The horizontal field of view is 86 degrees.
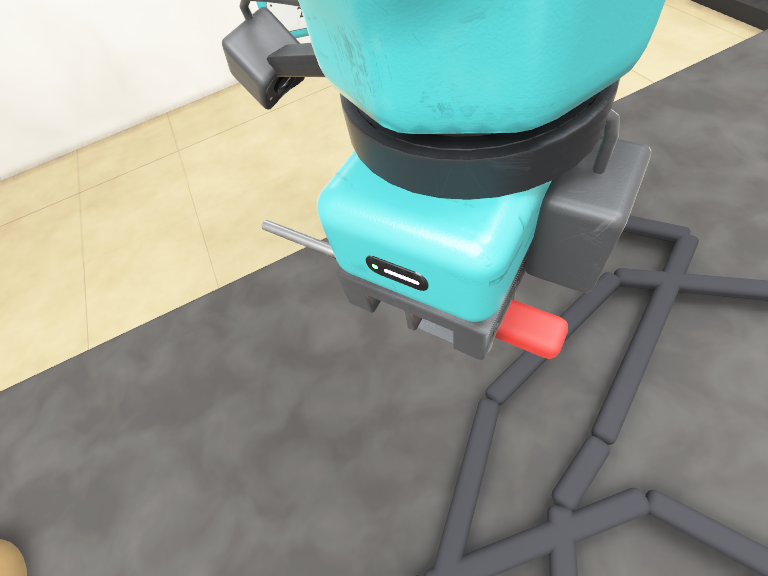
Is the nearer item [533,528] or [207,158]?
[533,528]

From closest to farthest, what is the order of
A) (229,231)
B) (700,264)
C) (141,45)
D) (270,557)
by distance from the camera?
(270,557), (700,264), (229,231), (141,45)

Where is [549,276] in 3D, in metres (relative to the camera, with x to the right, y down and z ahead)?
(0.053, -0.004, 0.132)

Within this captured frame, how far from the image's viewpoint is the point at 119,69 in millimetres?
1834

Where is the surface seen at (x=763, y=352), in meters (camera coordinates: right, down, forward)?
(0.290, 0.049, 0.317)

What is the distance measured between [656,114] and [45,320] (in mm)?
1796

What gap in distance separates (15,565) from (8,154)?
89.71 inches

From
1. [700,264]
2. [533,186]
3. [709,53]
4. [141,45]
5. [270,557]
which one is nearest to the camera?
[533,186]

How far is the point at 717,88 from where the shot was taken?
479 mm

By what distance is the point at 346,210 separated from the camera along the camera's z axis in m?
0.105

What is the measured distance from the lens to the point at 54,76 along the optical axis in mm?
1753

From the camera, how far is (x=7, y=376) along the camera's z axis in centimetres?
133.4

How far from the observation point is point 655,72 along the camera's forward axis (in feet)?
5.374

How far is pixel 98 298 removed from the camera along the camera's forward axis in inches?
57.23

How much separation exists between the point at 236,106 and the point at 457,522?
212.2 centimetres

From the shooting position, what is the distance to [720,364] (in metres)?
0.317

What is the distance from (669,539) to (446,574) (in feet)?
0.476

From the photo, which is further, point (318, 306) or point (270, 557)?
point (318, 306)

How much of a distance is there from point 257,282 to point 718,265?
0.428 metres

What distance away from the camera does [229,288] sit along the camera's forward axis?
1.417 ft

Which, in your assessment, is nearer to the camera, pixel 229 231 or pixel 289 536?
pixel 289 536

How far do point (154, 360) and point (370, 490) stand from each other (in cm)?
24.3

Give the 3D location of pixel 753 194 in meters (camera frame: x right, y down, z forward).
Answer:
(0.351, -0.089, 0.394)
